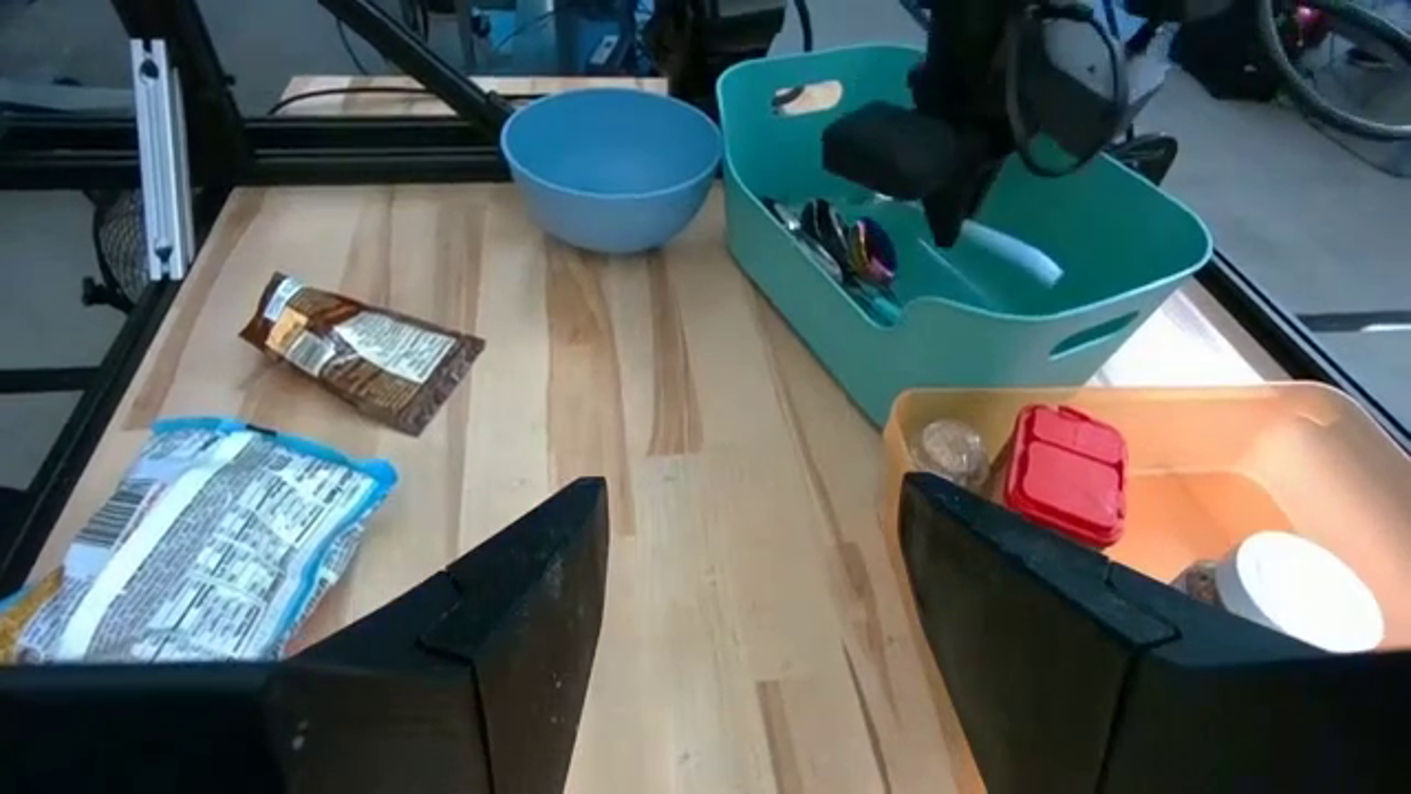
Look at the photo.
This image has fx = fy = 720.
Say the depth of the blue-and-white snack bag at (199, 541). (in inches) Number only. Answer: 11.0
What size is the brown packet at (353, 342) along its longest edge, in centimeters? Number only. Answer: 12.7
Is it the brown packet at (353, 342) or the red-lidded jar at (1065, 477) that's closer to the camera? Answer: red-lidded jar
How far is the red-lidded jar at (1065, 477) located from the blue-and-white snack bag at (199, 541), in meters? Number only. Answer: 0.351
